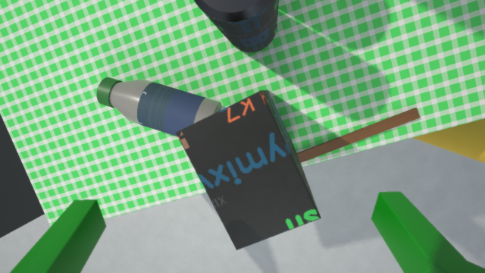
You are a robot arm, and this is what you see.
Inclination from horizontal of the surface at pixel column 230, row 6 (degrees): 0
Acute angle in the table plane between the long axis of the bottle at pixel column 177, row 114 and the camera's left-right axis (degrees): 16
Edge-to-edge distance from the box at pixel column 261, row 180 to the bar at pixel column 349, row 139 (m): 0.007
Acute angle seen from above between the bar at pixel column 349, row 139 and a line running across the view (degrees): 24
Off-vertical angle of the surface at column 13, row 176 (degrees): 0
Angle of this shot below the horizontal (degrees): 78
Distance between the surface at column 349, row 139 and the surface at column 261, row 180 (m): 0.182
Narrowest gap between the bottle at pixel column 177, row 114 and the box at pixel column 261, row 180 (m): 0.008
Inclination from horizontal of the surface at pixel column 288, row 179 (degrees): 0
